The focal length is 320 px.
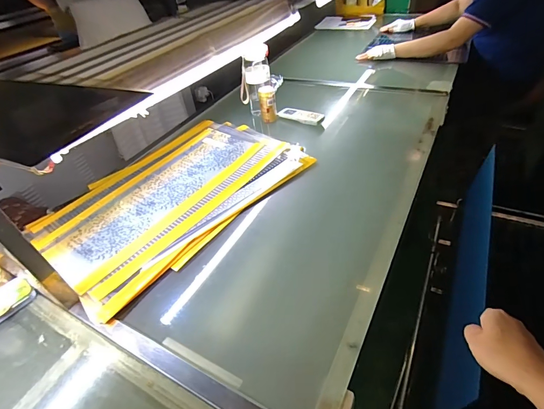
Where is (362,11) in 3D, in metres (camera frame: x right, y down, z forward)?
(0.510, -1.083, 1.814)

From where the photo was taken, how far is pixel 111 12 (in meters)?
1.503

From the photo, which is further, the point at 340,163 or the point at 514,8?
the point at 514,8

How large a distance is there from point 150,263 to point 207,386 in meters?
0.274

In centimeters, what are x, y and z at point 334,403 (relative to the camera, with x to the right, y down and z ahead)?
(8.6, 27.0, 43.9)

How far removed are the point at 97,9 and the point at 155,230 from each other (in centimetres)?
132.1

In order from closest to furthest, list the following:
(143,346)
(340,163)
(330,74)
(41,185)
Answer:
(143,346), (340,163), (41,185), (330,74)

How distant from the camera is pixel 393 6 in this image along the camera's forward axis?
179.9 centimetres

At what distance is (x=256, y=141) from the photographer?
0.950 meters

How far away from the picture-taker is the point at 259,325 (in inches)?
22.06

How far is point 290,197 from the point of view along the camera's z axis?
2.499ft

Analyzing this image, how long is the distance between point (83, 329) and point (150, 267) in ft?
0.483

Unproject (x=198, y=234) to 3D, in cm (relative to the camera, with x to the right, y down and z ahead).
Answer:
(-15.8, 6.4, 69.1)

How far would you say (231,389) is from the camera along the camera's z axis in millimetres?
458

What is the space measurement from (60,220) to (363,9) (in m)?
1.843

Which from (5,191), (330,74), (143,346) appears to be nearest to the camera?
(143,346)

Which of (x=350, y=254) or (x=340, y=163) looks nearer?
(x=350, y=254)

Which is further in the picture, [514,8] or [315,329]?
[514,8]

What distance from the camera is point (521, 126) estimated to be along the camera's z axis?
1.625m

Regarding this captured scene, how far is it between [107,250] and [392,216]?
60.6cm

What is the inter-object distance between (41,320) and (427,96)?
3.791ft

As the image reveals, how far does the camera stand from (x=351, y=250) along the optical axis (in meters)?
0.634

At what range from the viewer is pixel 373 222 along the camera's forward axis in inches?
26.61
